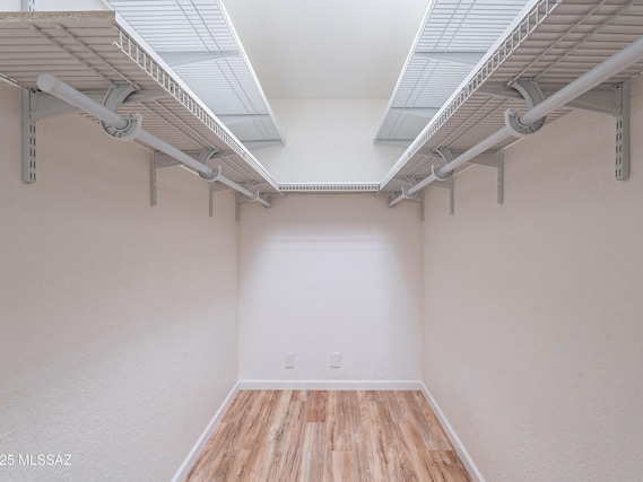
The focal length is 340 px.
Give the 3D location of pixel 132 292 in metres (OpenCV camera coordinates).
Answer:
(-0.79, 0.22, 1.48)

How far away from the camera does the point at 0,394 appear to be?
91 centimetres

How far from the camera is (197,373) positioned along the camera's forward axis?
2.16 meters

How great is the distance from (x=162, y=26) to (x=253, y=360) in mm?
2594

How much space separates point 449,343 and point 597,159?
164cm

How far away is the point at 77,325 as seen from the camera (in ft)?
3.84

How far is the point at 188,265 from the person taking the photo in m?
2.02

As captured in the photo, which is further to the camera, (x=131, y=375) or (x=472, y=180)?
(x=472, y=180)

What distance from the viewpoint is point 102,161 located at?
52.2 inches

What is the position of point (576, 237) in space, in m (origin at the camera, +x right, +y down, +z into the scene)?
(0.84, -0.01, 1.09)

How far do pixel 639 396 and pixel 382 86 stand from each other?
2.67 m

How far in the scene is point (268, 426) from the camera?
2519mm

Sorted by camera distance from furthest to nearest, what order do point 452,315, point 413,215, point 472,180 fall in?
1. point 413,215
2. point 452,315
3. point 472,180

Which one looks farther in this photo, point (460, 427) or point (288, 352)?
point (288, 352)

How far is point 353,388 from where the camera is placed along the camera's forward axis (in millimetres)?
3087

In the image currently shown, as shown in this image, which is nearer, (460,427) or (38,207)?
(38,207)

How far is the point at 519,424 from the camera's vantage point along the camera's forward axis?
142cm

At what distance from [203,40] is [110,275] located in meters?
1.14

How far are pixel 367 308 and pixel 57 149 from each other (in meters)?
2.52

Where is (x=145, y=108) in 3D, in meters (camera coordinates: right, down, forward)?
(-0.58, -0.44, 1.16)

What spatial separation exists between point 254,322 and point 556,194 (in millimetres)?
2569

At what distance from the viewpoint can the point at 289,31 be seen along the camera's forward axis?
212 cm

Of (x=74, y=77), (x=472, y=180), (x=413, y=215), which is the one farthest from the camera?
(x=413, y=215)
